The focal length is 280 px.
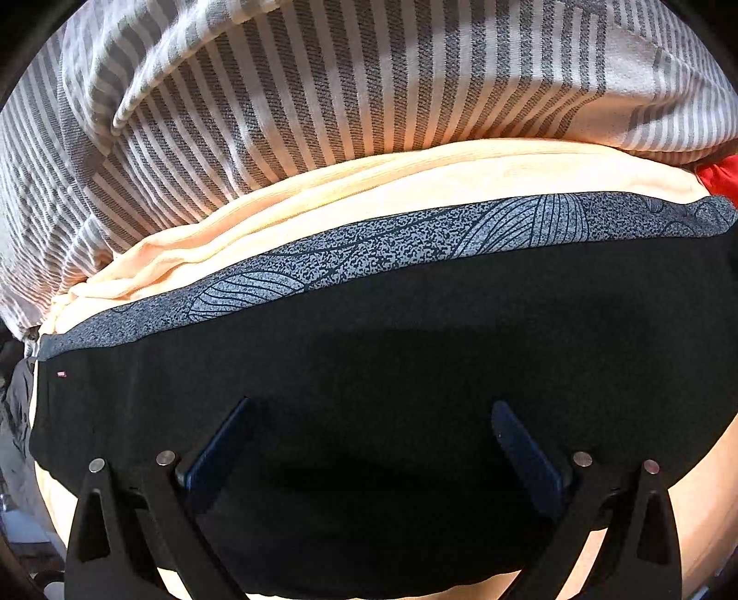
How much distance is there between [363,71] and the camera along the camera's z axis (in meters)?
0.122

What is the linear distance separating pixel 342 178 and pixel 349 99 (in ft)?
0.181

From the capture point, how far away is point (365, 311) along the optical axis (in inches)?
5.84

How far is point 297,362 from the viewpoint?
14.5 cm

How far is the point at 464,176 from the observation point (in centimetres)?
14.9

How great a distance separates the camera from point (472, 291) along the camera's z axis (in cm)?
13.9

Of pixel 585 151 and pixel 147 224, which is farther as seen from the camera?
pixel 147 224

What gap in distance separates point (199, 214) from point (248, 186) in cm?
5.5

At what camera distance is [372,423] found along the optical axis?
12.4 centimetres

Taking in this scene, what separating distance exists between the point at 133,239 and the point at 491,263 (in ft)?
0.977

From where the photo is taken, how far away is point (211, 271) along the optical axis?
0.596 ft

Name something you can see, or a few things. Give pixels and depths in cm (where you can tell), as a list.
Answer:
- pants (369, 369)
- smooth peach sheet (415, 185): 15.4 cm
- striped blanket (323, 93): 13.4 cm

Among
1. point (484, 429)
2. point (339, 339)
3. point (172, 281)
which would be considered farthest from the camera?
point (172, 281)

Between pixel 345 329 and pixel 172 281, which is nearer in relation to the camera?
pixel 345 329

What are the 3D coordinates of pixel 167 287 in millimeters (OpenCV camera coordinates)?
(-170, -23, 193)

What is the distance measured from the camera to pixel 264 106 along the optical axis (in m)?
0.137

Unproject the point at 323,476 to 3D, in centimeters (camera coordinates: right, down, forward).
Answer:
(-2.2, 7.5, 11.6)
